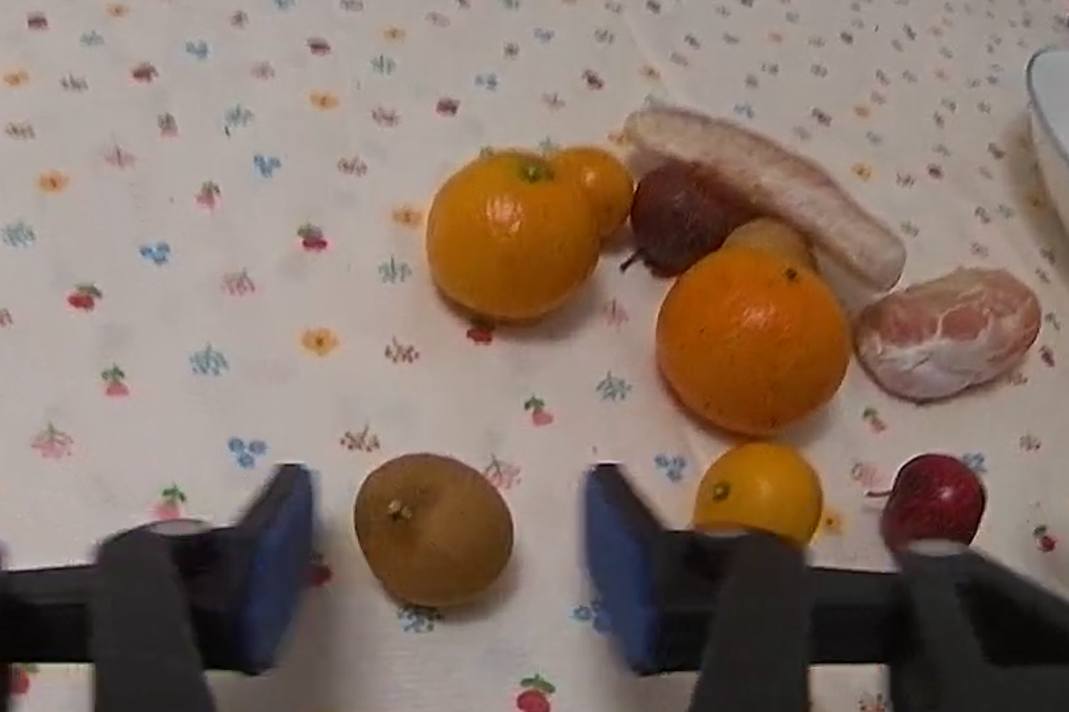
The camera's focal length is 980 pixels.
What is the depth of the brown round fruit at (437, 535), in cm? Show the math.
Real span ≈ 2.7 cm
Endpoints: (399, 457), (469, 598)
Span in pixels = √((469 − 399)² + (598 − 457)²) = 157 px
Distance from the camera = focal length × real span ÷ span in pixels = 980 × 2.7 ÷ 157 = 16.9 cm
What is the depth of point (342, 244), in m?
0.232
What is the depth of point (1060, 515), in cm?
21.2
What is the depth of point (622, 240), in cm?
25.5
